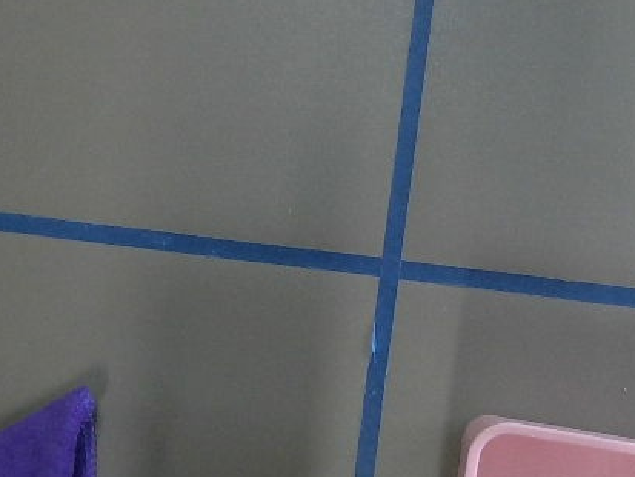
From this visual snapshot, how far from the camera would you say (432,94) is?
374mm

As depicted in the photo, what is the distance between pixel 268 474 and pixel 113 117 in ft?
0.669

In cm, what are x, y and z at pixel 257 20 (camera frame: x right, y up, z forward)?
(-3.1, 11.6, 38.9)

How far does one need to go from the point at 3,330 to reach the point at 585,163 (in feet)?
1.035

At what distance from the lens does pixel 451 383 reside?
35.6cm

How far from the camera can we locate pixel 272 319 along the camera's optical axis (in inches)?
14.58

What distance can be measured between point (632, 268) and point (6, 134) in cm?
33.6

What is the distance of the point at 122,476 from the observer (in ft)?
1.221

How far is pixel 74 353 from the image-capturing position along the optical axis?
1.252 ft

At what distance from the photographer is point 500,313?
0.357m

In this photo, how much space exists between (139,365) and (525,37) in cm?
26.5

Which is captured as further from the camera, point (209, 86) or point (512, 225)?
point (209, 86)

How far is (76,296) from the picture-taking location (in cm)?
38.4

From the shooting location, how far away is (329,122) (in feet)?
1.241

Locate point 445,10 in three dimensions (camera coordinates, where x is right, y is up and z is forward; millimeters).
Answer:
(68, 122, 378)

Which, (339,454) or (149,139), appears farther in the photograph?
(149,139)

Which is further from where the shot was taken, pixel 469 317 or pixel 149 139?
pixel 149 139

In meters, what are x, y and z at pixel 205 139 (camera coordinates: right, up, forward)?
(-0.059, 0.052, 0.385)

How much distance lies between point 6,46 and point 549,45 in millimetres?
290

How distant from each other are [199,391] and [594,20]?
0.284 metres

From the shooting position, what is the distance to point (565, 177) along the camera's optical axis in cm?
36.1
